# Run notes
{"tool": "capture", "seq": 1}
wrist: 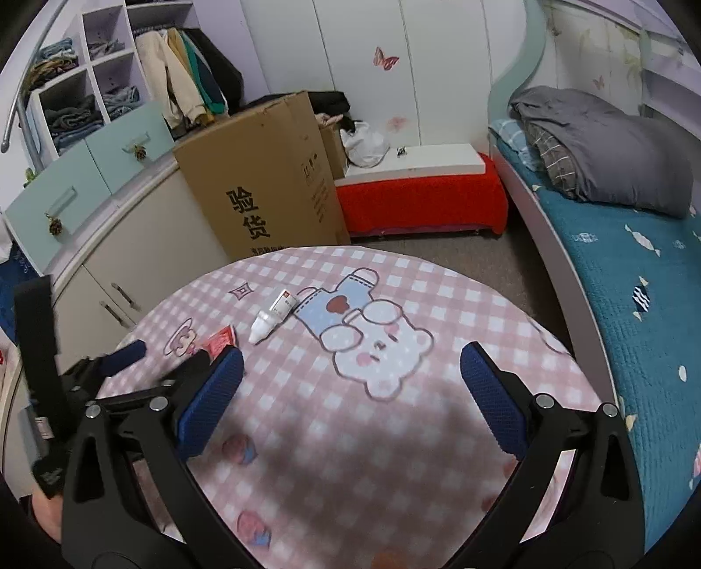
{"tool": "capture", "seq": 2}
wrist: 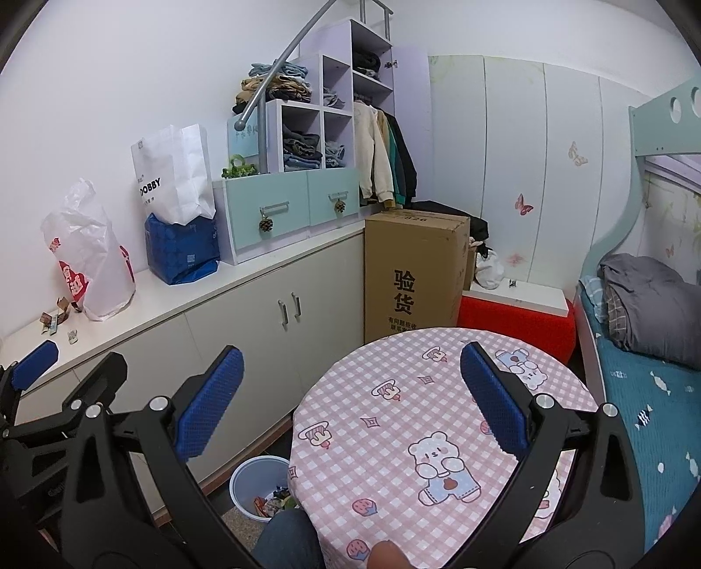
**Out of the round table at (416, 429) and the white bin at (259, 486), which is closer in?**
The round table

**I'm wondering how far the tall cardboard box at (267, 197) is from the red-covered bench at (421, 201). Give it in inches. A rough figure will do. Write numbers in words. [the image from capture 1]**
Twenty-six inches

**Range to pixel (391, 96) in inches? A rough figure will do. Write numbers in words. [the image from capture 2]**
Sixty inches

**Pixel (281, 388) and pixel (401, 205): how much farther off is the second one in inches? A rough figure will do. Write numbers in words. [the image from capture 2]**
Nineteen inches

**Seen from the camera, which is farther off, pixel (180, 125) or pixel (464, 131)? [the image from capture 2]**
Pixel (464, 131)

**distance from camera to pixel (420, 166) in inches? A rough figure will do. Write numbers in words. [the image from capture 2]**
Sixty-four inches

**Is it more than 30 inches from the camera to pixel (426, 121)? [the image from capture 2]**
Yes

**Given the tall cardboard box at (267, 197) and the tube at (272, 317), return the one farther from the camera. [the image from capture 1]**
The tall cardboard box

